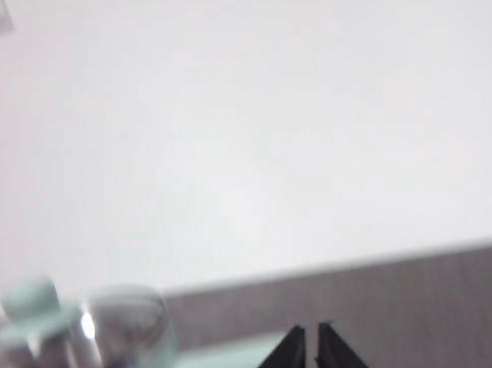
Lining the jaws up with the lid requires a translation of seven inches left and four inches down.
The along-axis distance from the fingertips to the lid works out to five inches.
